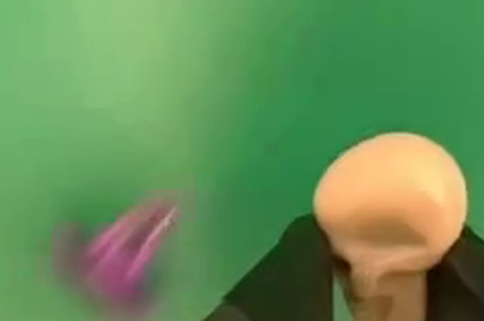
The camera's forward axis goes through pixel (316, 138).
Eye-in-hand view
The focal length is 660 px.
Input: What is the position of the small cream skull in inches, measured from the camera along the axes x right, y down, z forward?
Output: [0.4, 0.3, 3.5]
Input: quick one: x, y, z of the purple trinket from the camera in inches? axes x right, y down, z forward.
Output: [-1.4, 0.9, 4.8]
